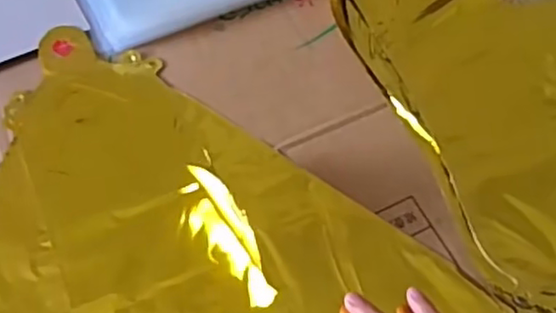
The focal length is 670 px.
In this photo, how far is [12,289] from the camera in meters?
0.437

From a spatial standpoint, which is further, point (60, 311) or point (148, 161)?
point (148, 161)

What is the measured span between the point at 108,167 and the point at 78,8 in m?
0.162

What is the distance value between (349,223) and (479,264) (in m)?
0.093

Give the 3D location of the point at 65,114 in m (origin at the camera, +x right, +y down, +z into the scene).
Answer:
(-0.164, -0.032, 0.509)

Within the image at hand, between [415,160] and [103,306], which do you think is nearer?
[103,306]

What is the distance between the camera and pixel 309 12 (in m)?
0.566

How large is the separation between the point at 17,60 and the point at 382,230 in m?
0.318

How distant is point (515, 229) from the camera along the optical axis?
0.476 metres

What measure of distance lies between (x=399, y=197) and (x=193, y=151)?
0.155 meters

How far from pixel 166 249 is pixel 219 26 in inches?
8.07

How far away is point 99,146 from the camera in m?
0.494

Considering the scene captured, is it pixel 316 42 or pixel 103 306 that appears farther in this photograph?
pixel 316 42

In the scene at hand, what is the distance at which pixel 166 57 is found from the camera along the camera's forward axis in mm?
541

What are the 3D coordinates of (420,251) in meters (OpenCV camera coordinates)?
(0.099, 0.066, 0.465)

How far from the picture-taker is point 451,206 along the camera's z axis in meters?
0.480

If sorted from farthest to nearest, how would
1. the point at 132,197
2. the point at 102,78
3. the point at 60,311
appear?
the point at 102,78 → the point at 132,197 → the point at 60,311

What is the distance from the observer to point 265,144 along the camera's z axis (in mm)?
500

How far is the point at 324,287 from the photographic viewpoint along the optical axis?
17.67 inches

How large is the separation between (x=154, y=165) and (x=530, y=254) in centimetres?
27.4

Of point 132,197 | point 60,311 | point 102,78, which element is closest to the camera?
point 60,311

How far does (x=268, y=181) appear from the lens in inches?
18.80

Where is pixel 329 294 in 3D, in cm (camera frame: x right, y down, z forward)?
(3.4, 9.2, 44.7)
